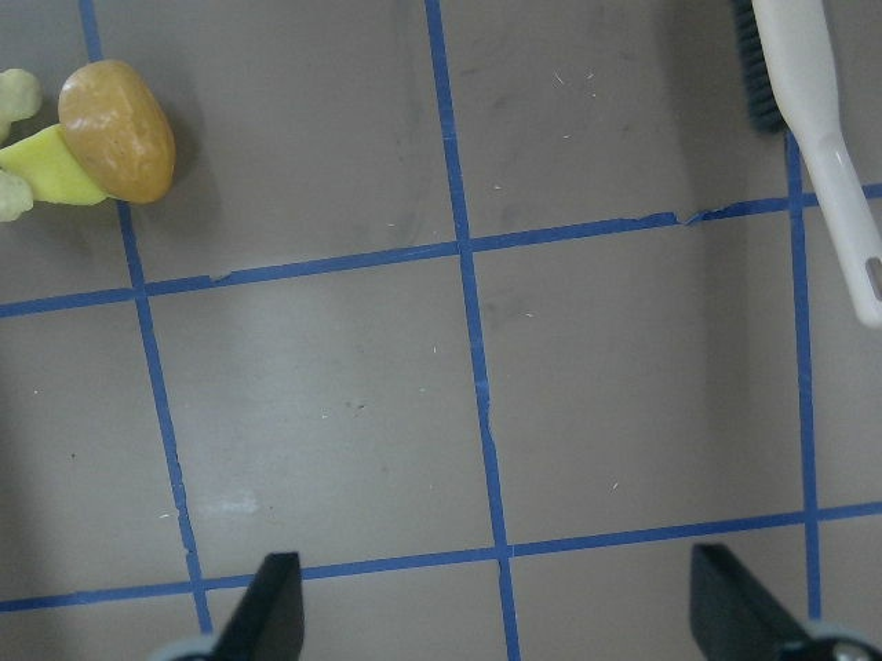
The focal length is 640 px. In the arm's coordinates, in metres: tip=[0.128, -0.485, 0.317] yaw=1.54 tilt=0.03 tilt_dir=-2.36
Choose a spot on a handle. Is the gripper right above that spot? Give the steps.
Handle: pixel (852, 227)
Spot straight below the gripper: (474, 374)
Error right in the picture ≈ 0.227 m
Error up in the picture ≈ 0.096 m
Picture right, in the arm's axes = (cos(yaw), sin(yaw)) = (cos(1.54), sin(1.54)) = (0.031, 1.000)
Picture up, in the arm's axes = (-sin(yaw), cos(yaw)) = (-1.000, 0.031)
Move = error right × picture right + error up × picture up = 0.227 × (0.031, 1.000) + 0.096 × (-1.000, 0.031) = (-0.089, 0.230) m
Goal = tip + move = (0.128, -0.485) + (-0.089, 0.230) = (0.039, -0.255) m
Distance to move = √((-0.089)² + 0.230²) = 0.247 m
Lined up (within 0.02 m)? 0.247 ≥ 0.02, so no
